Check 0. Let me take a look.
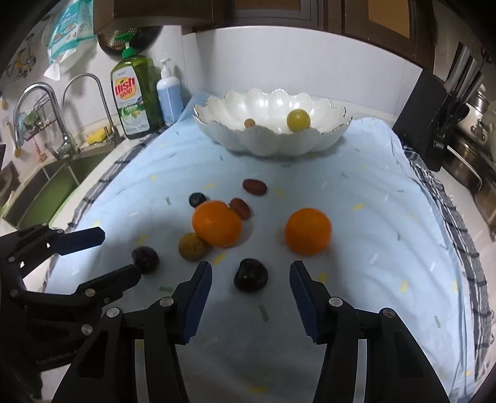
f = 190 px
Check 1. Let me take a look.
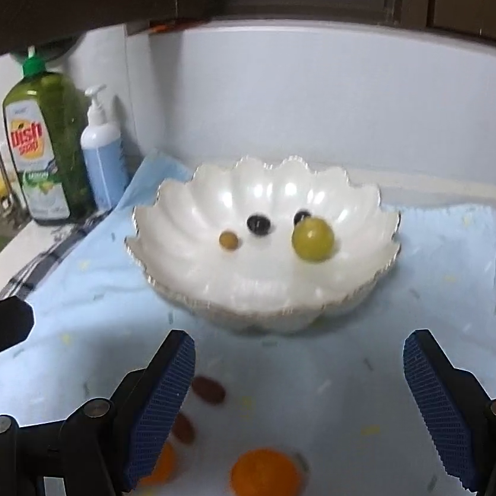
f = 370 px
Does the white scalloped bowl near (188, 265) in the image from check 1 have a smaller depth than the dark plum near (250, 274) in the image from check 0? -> no
